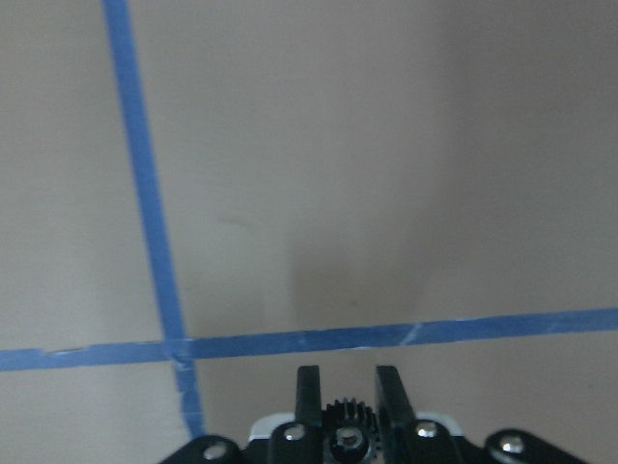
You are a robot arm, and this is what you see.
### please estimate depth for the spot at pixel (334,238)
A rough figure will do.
I'd say 0.19 m.

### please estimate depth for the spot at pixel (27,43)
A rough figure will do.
I'd say 0.18 m.

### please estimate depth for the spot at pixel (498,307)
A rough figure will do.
I'd say 0.19 m.

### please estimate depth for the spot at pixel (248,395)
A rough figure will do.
I'd say 0.20 m.

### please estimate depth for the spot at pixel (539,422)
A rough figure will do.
I'd say 0.20 m.

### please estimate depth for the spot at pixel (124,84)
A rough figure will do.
I'd say 0.18 m.

